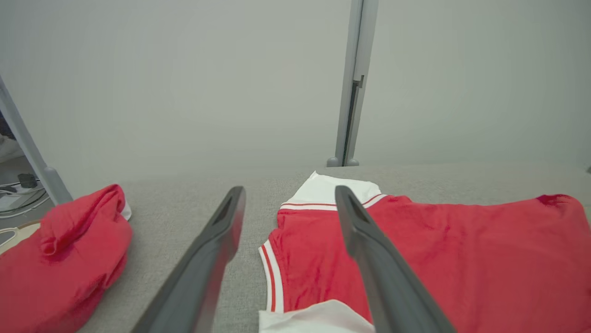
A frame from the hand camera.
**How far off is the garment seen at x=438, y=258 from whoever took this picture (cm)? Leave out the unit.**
24.1

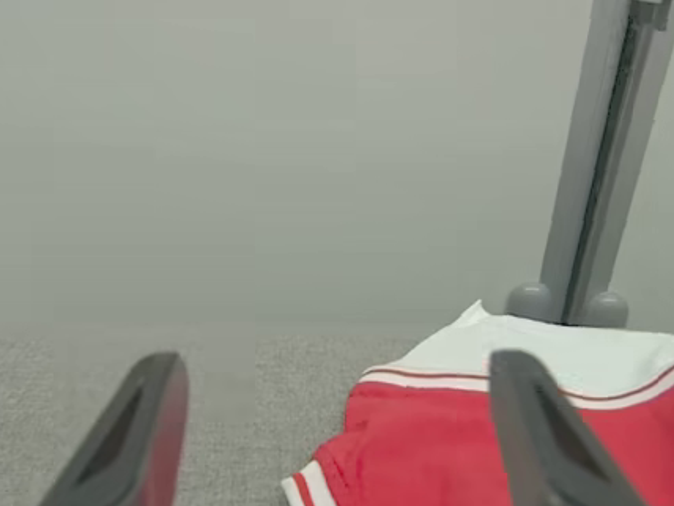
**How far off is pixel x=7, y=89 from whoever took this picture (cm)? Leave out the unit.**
63.1

